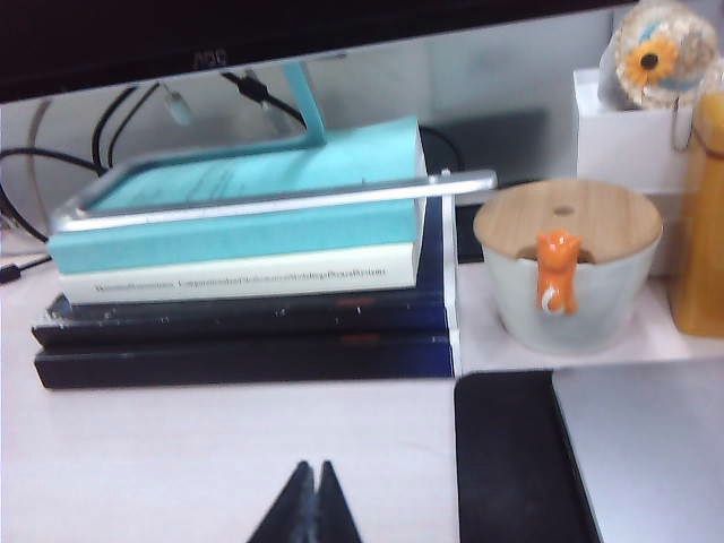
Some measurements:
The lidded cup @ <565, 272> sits 264mm from the camera.
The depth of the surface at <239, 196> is 370mm.
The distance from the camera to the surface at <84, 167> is 543mm.
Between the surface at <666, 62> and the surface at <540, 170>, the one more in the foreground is the surface at <666, 62>.
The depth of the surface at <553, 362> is 319mm.
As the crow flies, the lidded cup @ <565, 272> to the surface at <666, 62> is 153mm.
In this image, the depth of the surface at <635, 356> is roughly 312mm.
